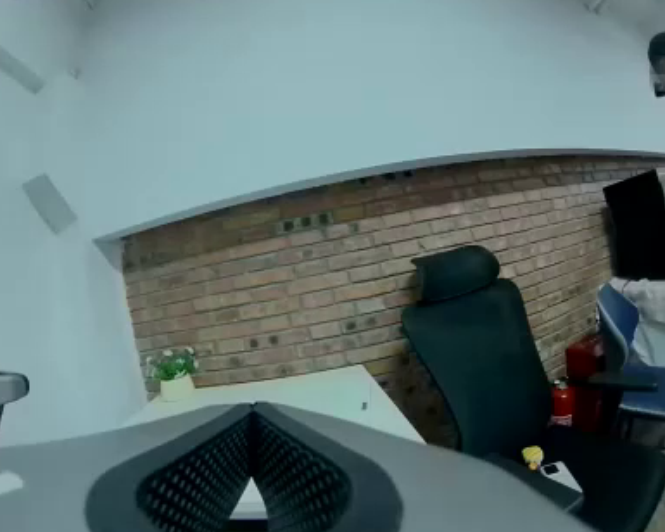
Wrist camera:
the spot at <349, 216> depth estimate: 39.5 inches
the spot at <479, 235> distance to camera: 42.2 inches
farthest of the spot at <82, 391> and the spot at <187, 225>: the spot at <187, 225>
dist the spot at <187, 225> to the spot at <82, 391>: 28.5 inches
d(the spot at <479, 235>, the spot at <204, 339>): 46.1 inches
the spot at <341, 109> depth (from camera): 34.5 inches
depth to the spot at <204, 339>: 34.8 inches
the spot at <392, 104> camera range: 35.7 inches
